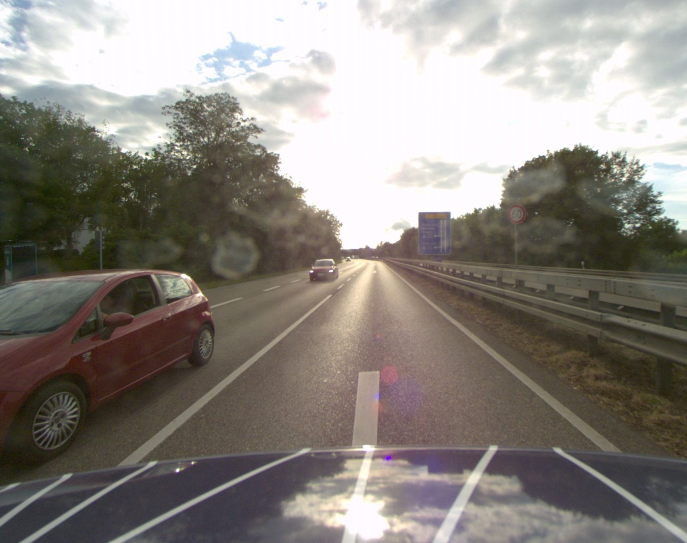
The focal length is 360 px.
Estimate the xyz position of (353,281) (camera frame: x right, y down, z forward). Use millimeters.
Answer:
(773, 630, 23865)

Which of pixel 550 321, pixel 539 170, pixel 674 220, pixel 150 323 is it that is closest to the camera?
pixel 150 323

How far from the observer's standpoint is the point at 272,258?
46618 millimetres

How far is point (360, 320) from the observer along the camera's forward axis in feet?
30.8

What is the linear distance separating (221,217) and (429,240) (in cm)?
1918

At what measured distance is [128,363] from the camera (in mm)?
3926

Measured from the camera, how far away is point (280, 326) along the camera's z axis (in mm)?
9124

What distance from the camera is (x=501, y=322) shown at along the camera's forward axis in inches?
324

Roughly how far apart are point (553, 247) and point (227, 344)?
35.7 metres

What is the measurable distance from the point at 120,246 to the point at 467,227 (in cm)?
5496

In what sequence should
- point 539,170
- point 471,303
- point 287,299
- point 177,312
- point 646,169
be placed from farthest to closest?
point 539,170, point 646,169, point 287,299, point 471,303, point 177,312

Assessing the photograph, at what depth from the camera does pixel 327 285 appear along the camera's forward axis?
69.8 feet

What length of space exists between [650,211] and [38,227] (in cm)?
4821

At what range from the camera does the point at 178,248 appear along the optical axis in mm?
27382

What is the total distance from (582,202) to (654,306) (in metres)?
30.0

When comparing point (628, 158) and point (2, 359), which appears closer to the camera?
point (2, 359)

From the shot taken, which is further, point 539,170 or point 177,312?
point 539,170

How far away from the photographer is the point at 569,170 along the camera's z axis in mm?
30077

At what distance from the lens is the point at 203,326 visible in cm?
546

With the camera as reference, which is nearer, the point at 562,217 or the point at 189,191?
the point at 562,217

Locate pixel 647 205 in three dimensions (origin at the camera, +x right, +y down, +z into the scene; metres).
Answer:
(25.25, -5.48, 28.03)

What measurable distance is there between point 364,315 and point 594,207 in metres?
26.9

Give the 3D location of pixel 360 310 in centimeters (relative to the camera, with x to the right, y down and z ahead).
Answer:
(57, 119, 1112)
